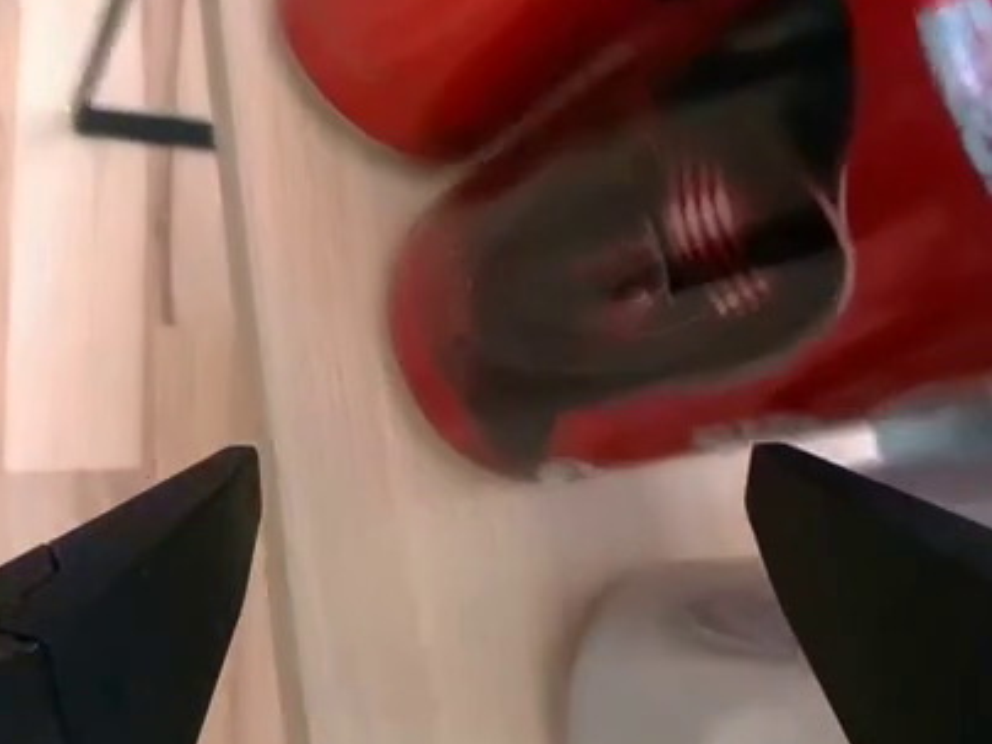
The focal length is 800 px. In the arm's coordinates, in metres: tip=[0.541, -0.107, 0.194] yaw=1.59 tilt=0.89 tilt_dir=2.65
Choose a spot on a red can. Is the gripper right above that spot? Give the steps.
Red can: at (872, 200)
Going straight down, the gripper lands at: (361, 519)
Gap right in the image ≈ 0.012 m
Gap up in the image ≈ 0.022 m
Image right, in the arm's axes = (cos(yaw), sin(yaw)) = (cos(1.59), sin(1.59)) = (-0.019, 1.000)
Image up, in the arm's axes = (-sin(yaw), cos(yaw)) = (-1.000, -0.019)
Move = gap right * image right + gap up * image up = 0.012 * (-0.019, 1.000) + 0.022 * (-1.000, -0.019) = (-0.022, 0.012) m
Goal = tip + move = (0.541, -0.107) + (-0.022, 0.012) = (0.519, -0.095) m
Distance to move = sqrt((-0.022)^2 + 0.012^2) = 0.025 m
Lined up (within 0.02 m)? 0.025 >= 0.02, so no
